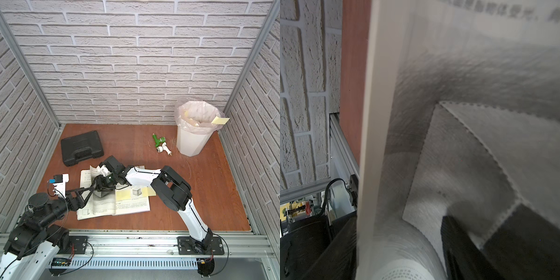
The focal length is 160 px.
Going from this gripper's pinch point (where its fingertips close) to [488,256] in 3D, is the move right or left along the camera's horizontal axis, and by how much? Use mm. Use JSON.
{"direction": "right", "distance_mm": 39}

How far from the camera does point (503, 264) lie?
0.294 ft

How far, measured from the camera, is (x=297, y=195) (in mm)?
555

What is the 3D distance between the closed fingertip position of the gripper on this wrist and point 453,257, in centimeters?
3.1

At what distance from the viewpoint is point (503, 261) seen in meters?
0.09

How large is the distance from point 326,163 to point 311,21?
42.2cm

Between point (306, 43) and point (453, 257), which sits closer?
point (453, 257)

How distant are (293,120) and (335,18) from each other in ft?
0.89

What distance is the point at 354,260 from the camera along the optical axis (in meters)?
0.08

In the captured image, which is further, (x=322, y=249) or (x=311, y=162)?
(x=311, y=162)

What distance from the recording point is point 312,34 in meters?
0.32

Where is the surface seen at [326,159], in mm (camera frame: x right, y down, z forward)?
(-345, 66, 544)

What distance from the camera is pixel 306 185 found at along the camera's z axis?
558 millimetres

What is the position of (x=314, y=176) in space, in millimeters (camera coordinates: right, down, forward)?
(-403, 131, 559)

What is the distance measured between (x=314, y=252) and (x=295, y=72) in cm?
35.9

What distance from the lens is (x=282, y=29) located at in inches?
11.28

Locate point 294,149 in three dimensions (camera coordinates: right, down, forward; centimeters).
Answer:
(-39.0, 2.8, 44.8)

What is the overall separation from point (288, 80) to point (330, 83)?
0.305ft

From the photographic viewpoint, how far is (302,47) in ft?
1.06

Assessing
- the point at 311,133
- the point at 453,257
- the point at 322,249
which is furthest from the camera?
the point at 311,133

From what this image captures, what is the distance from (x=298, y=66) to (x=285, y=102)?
0.308 ft

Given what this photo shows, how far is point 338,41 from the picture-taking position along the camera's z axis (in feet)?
1.18

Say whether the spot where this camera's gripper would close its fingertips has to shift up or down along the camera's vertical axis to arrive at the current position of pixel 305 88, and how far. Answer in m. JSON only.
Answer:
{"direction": "up", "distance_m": 0.174}

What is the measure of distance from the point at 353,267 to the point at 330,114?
18.14 inches

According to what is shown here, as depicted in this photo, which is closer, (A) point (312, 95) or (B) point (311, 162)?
(A) point (312, 95)

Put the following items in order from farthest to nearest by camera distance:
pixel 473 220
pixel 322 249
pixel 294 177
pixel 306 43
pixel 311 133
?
pixel 294 177 → pixel 311 133 → pixel 306 43 → pixel 322 249 → pixel 473 220

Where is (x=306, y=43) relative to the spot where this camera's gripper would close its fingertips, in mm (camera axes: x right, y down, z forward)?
(-245, -252, 229)
